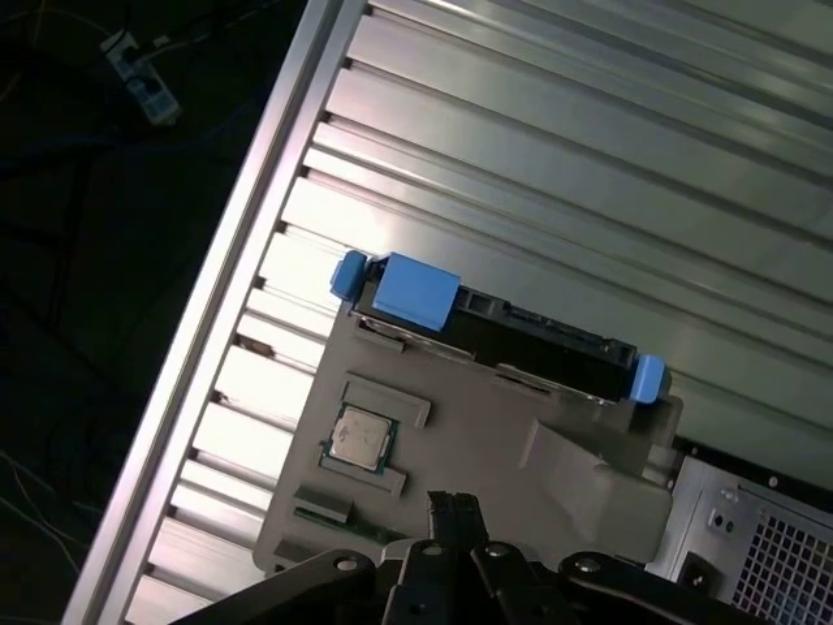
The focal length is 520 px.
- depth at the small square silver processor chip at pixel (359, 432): 31.9 centimetres.
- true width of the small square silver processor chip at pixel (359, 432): 3.5 centimetres.
